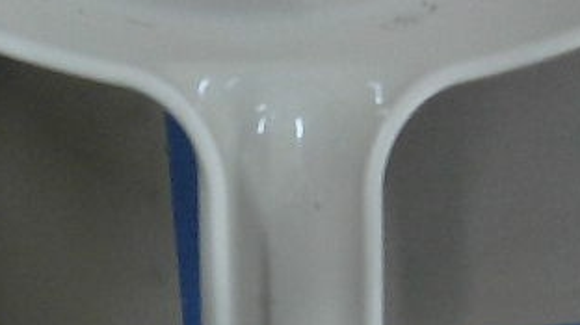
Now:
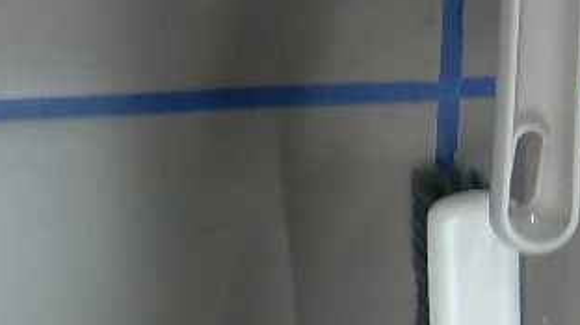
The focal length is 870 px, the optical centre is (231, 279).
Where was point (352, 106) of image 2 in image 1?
out of view
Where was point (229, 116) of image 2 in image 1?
out of view
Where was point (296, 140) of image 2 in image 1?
out of view
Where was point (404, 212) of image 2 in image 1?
out of view
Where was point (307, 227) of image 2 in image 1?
out of view
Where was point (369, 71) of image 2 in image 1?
out of view
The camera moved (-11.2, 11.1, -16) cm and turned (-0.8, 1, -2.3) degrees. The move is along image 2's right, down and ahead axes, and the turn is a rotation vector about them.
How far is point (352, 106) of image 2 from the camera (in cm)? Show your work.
Same point in image 1: out of view, so can't triangulate
Depth by eye ≈ 39.7 cm
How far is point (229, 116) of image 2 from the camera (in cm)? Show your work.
Same point in image 1: out of view, so can't triangulate
Depth by eye ≈ 39.6 cm
